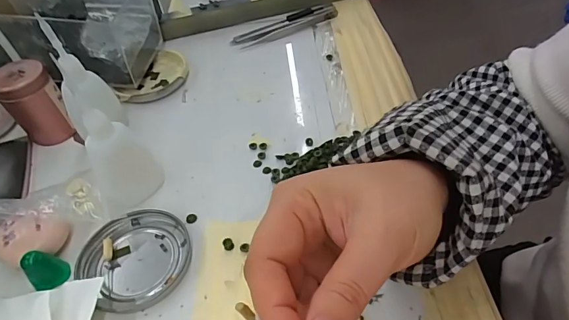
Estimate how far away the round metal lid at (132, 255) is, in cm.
29.6
